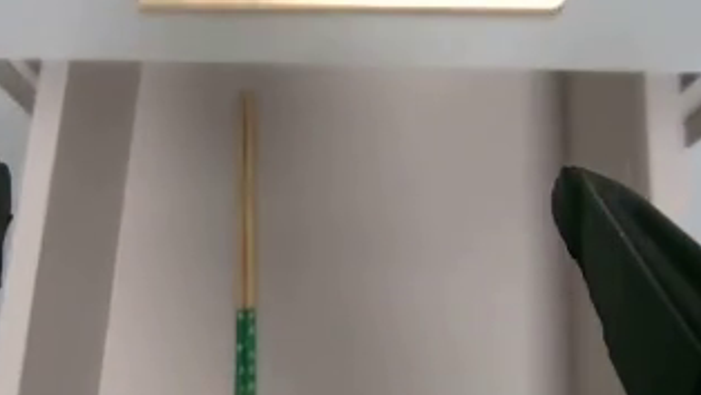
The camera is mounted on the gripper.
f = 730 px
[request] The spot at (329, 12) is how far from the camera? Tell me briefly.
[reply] Roughly 29.8 centimetres.
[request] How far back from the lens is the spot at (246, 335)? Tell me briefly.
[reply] Roughly 52.4 centimetres from the viewpoint.
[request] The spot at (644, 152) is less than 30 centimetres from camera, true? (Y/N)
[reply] N
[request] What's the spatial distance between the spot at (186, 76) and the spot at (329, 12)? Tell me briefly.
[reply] Somewhere around 31.4 centimetres.
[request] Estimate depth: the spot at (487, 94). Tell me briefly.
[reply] The spot at (487, 94) sits about 59.8 centimetres away.
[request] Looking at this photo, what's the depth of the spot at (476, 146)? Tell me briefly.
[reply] Roughly 58.4 centimetres from the viewpoint.
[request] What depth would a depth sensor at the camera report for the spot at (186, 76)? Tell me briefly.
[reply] Roughly 58.5 centimetres from the viewpoint.
